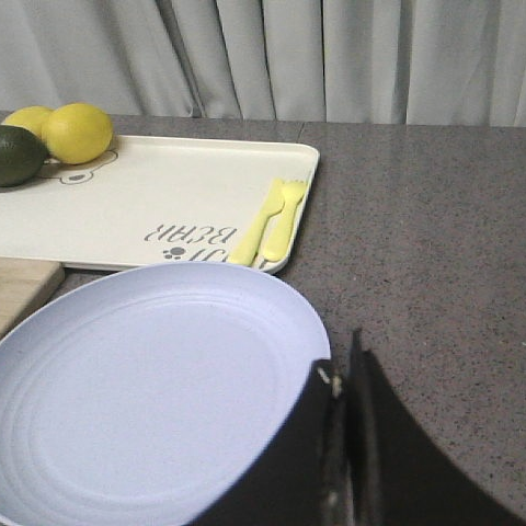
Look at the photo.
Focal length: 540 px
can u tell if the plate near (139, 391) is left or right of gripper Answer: Easy: left.
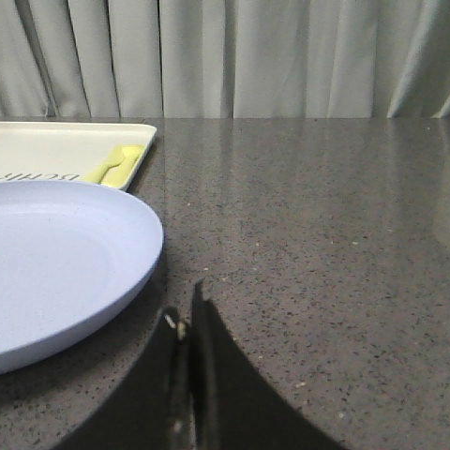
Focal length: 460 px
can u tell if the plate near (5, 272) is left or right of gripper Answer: Easy: left.
